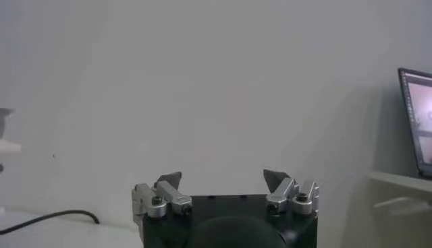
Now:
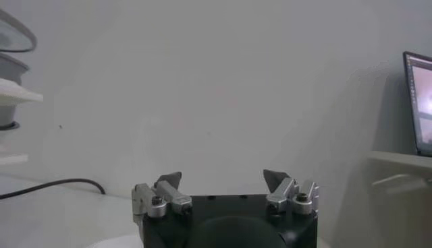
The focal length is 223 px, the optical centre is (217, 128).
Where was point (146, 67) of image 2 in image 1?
[139, 94]
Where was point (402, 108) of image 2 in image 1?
[401, 125]
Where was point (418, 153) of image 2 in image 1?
[420, 174]
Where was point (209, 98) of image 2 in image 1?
[203, 123]
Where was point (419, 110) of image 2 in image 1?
[418, 128]
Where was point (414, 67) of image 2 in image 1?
[410, 84]
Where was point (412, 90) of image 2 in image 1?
[410, 107]
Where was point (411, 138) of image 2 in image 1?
[411, 158]
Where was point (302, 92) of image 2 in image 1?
[297, 113]
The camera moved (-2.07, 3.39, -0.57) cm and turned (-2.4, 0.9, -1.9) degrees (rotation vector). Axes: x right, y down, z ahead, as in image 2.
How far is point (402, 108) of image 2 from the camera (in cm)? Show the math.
In image 1: (401, 125)
Lens distortion: small
Without the rotation = (401, 125) rotated by (2.4, -0.9, 1.9) degrees = (395, 122)
Disparity in y = 122 - 108 = 14 px
Pixels from centre = 122 - 128 = -6 px
Depth = (focal length * move down - pixels from centre * move ahead) / disparity = (223 * 3.39 - (-6) * (-0.57)) / 14 = (755.97 - 3.42) / 14 = 752.55 / 14 = 53.8 cm
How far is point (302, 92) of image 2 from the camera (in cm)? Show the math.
In image 1: (297, 113)
Lens distortion: small
Without the rotation = (297, 113) rotated by (2.4, -0.9, 1.9) degrees = (294, 106)
Disparity in y = 106 - 92 = 14 px
Pixels from centre = 106 - 128 = -22 px
Depth = (focal length * move down - pixels from centre * move ahead) / disparity = (223 * 3.39 - (-22) * (-0.57)) / 14 = (755.97 - 12.54) / 14 = 743.43 / 14 = 53.1 cm
